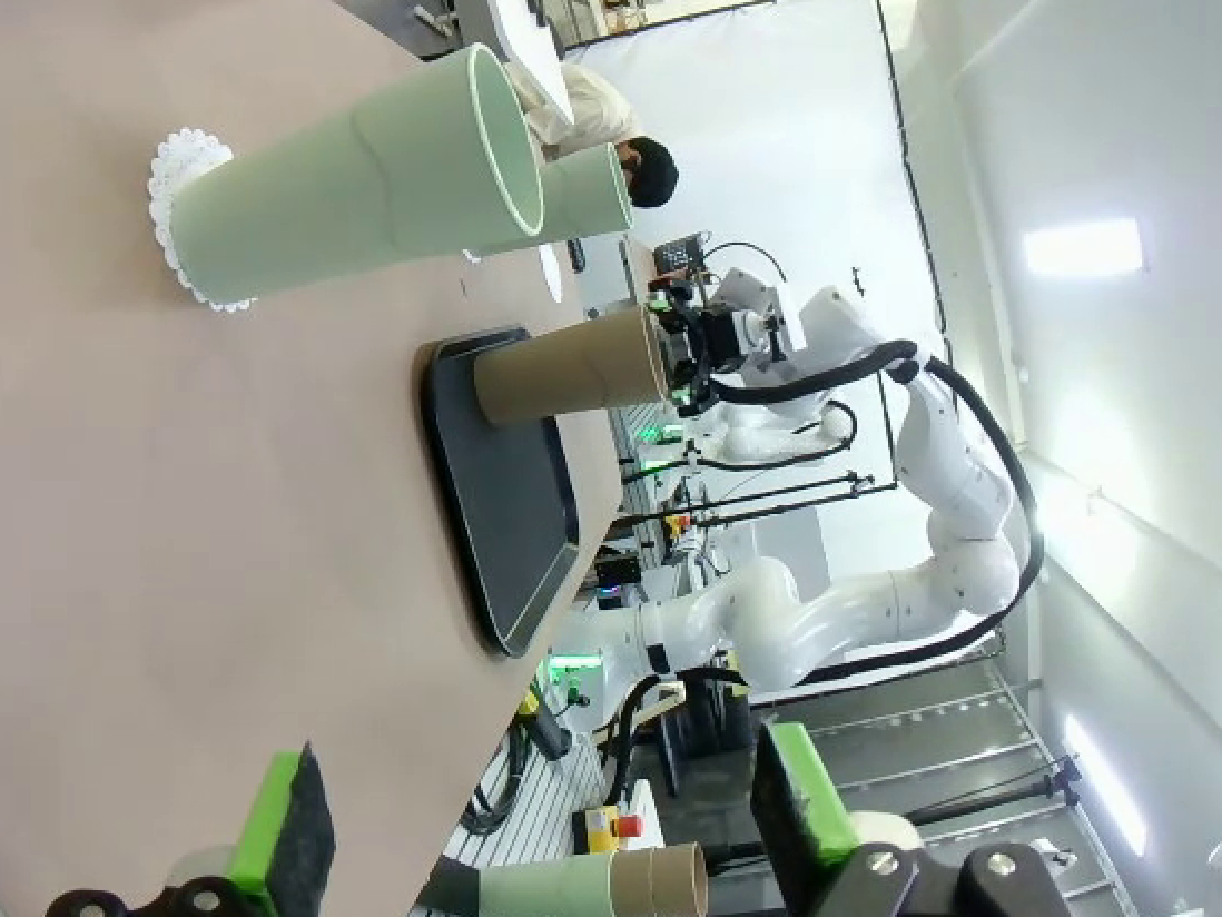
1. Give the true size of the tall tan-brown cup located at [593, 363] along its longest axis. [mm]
It's 156 mm long.
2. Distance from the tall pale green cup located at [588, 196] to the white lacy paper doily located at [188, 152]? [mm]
422 mm or so.
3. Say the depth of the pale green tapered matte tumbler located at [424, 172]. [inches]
It's roughly 11.3 in from the lens.
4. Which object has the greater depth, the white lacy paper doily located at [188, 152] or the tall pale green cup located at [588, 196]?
I'd go with the tall pale green cup.
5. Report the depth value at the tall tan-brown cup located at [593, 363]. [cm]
Approximately 64.7 cm.
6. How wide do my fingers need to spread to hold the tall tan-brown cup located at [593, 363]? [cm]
Approximately 6.7 cm.
